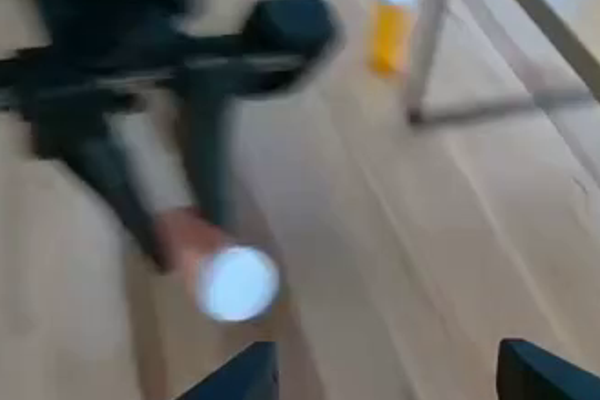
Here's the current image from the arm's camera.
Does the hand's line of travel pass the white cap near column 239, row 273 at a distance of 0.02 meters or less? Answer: no
